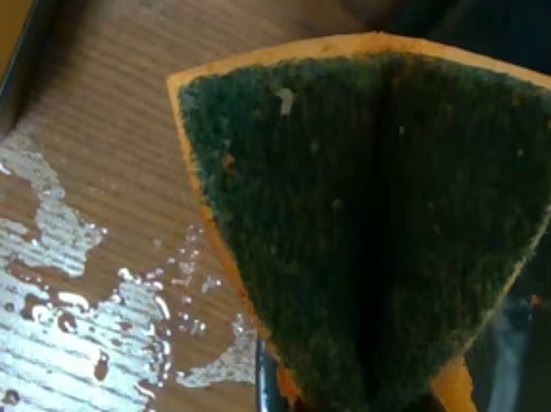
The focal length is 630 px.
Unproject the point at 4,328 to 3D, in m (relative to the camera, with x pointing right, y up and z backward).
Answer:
(-0.085, -0.039, -0.213)

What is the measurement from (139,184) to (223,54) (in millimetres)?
50

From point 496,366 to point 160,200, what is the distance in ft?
0.437

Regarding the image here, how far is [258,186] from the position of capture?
0.234ft

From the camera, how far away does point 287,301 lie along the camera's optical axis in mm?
73

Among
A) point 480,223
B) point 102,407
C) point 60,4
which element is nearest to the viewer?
point 480,223

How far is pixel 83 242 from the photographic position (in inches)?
8.30

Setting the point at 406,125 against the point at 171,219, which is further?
the point at 171,219

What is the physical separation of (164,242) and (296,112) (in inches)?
5.76

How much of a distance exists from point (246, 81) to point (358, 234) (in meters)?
0.022

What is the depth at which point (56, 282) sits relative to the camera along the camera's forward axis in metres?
0.212

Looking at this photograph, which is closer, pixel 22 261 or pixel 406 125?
pixel 406 125

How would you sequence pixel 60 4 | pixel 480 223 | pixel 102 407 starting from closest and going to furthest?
pixel 480 223 → pixel 60 4 → pixel 102 407

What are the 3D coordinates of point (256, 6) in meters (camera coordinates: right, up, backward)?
(-0.006, 0.065, -0.203)

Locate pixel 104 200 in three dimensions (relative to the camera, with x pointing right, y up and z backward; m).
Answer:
(-0.054, 0.002, -0.209)

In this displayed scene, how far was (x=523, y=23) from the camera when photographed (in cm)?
20.2

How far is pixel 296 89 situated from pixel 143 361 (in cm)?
16.5

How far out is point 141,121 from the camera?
206 millimetres

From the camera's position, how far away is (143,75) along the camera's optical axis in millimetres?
204

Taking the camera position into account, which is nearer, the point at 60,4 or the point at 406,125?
the point at 406,125

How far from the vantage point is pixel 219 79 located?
72 mm

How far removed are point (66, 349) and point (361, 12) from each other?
14.7 cm

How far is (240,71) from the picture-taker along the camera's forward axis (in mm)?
73
